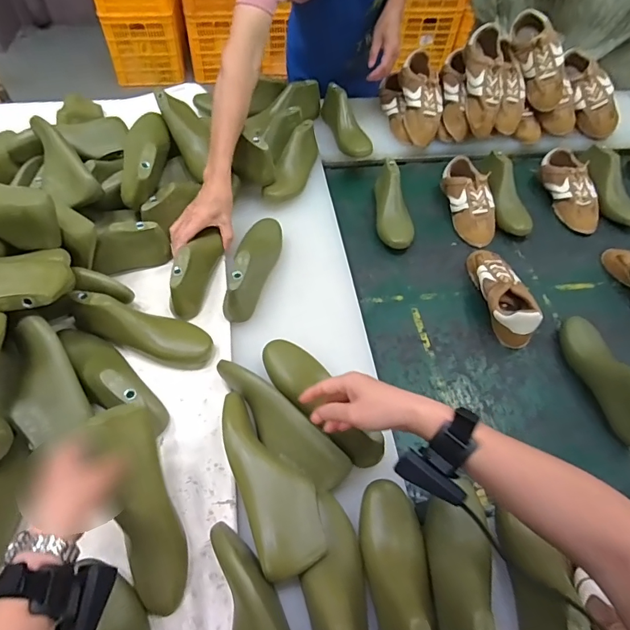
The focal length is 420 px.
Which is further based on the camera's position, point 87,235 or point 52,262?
point 87,235

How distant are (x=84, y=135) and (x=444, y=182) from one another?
2.590 ft

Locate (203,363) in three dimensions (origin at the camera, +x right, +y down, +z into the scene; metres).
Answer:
(-0.178, 0.080, 0.650)

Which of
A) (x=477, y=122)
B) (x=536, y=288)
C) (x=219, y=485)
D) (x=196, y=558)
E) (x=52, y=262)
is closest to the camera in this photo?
(x=196, y=558)

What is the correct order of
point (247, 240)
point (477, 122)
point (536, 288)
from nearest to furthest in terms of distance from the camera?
point (247, 240)
point (536, 288)
point (477, 122)

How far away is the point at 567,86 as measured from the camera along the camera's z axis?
3.679 feet

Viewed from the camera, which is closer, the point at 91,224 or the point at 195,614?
the point at 195,614

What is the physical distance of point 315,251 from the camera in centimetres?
83.1

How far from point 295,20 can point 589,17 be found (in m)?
0.802

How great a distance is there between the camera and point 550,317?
0.835 meters

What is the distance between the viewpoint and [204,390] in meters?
0.629

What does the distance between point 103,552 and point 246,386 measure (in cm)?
27.0

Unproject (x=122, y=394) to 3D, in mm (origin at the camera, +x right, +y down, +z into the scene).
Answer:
(-257, 107, 540)

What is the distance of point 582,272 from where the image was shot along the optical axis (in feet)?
3.118

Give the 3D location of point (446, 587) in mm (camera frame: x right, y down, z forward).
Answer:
(147, 310, 456)

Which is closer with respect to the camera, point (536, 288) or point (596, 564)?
point (596, 564)

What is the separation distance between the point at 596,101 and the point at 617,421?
82.6 cm

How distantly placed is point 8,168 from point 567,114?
49.48 inches

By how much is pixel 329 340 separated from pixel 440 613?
0.394 meters

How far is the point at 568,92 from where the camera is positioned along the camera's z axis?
3.650 feet

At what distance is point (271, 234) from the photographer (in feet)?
2.657

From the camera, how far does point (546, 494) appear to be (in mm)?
344

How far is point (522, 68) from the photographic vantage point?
108.8 cm
